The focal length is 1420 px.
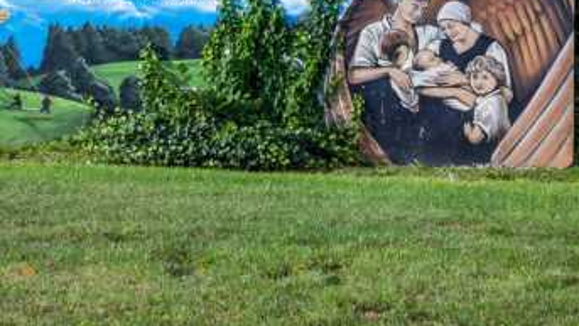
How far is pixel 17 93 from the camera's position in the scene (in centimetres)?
1835

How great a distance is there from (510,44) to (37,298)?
9.21m

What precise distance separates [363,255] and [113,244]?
1847 mm

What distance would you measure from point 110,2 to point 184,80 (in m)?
1.39

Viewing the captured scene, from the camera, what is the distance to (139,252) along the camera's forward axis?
9935 millimetres

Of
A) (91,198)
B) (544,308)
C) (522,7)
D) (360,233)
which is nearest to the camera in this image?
(544,308)

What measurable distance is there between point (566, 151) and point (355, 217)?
5519mm

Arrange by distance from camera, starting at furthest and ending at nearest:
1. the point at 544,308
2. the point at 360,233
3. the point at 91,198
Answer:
the point at 91,198
the point at 360,233
the point at 544,308

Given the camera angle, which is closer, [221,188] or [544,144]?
[221,188]

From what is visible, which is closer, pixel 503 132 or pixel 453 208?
pixel 453 208

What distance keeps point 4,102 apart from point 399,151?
17.0 feet

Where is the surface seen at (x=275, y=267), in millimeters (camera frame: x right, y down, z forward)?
(-87, 682, 9336)

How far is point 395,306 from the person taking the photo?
8190 mm

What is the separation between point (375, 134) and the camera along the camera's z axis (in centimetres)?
1703

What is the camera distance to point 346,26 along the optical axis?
17001 millimetres

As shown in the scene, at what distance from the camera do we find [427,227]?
11.2 metres

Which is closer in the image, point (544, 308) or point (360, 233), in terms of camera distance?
point (544, 308)

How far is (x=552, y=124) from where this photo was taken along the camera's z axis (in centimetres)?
1650

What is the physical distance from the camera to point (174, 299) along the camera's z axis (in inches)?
332

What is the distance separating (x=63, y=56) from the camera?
18208 millimetres

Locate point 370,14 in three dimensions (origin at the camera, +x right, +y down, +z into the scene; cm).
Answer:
(96, -177, 1692)

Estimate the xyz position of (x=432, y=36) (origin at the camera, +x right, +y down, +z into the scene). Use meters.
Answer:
(1.68, -1.49, 16.64)

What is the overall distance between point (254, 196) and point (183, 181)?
158 cm
